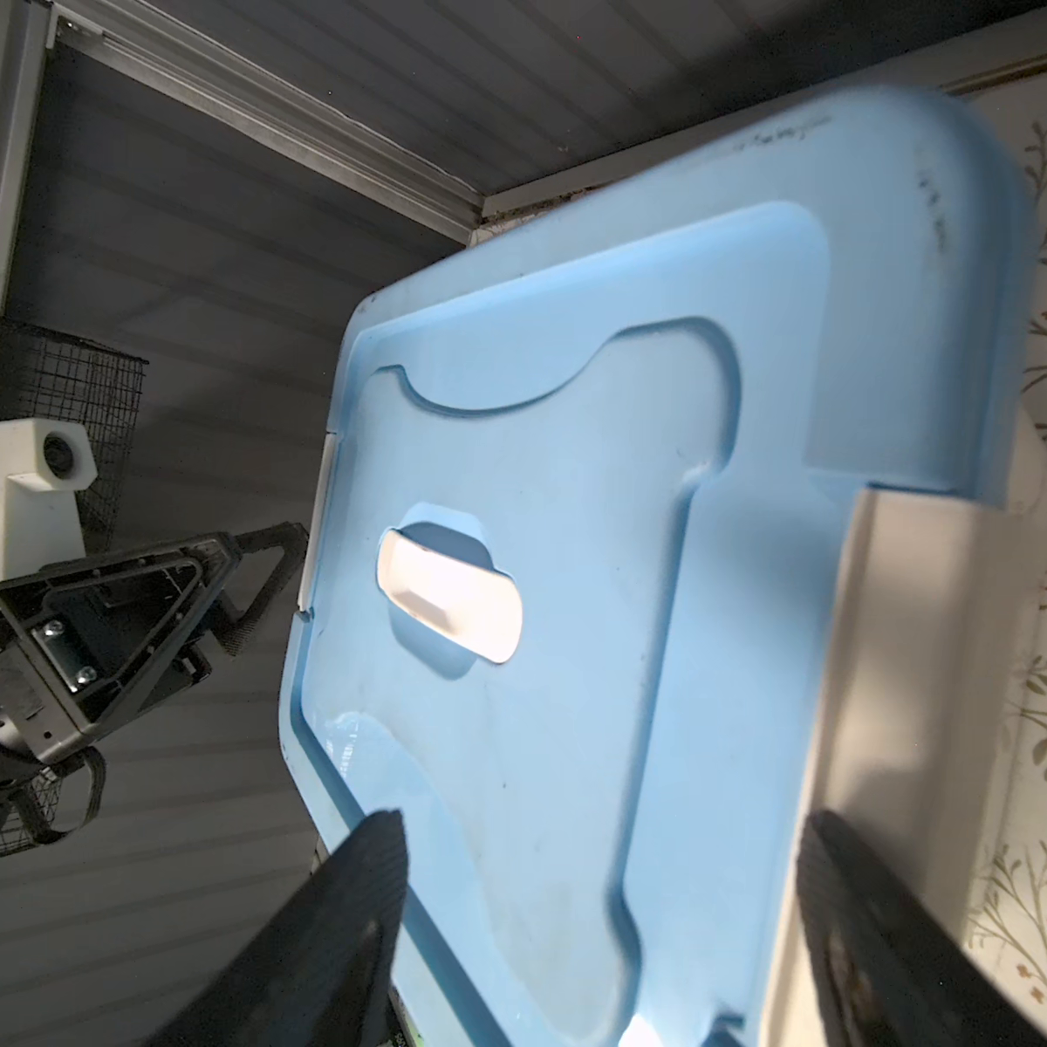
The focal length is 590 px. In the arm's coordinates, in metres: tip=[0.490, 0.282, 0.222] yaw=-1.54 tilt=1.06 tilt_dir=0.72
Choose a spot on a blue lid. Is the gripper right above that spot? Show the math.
Blue lid: at (625, 401)
Going straight down, the gripper lands at: (723, 814)
Gap right in the picture ≈ -0.019 m
Gap up in the picture ≈ 0.089 m
Picture right, in the arm's axes = (cos(yaw), sin(yaw)) = (cos(-1.54), sin(-1.54)) = (0.031, -1.000)
Picture up, in the arm's axes = (-sin(yaw), cos(yaw)) = (1.000, 0.031)
Move = gap right · picture right + gap up · picture up = -0.019 · (0.031, -1.000) + 0.089 · (1.000, 0.031) = (0.088, 0.022) m
Target = tip + move = (0.490, 0.282) + (0.088, 0.022) = (0.578, 0.304) m
Length of the move = √(0.088² + 0.022²) = 0.091 m
Lined up (within 0.02 m)? 0.091 ≥ 0.02, so no
